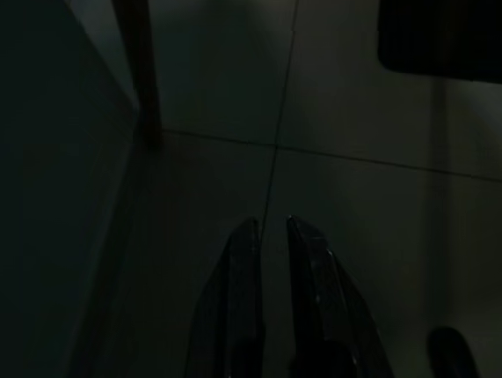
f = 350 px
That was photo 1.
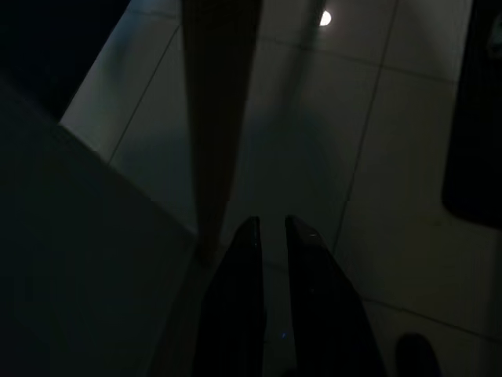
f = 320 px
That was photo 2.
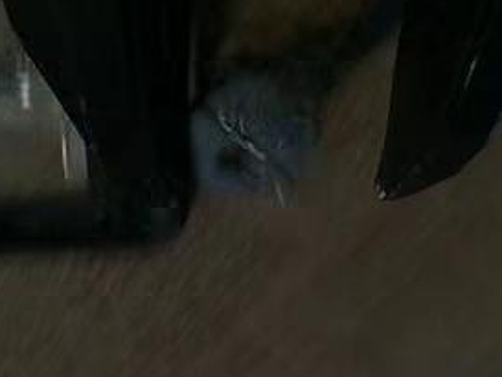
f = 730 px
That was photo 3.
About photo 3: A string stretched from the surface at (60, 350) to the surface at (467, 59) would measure 96 mm.
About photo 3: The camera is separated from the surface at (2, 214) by 117 mm.
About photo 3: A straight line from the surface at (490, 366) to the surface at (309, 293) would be 51 mm long.
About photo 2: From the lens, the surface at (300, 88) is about 834 mm away.
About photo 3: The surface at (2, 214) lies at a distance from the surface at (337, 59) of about 58 mm.
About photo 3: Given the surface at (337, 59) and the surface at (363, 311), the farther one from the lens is the surface at (363, 311).
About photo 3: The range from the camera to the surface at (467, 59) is 74 mm.
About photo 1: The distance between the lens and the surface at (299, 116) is 790 mm.
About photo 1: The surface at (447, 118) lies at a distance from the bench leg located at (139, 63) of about 676 mm.
